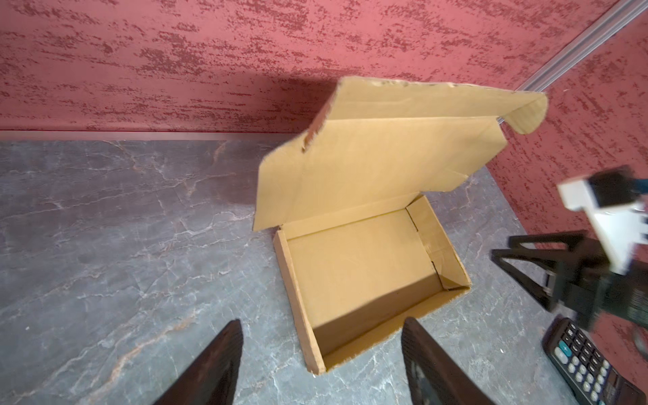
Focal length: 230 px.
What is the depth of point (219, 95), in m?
0.35
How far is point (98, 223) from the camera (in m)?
0.28
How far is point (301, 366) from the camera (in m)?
0.28
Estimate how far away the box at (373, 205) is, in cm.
23.0
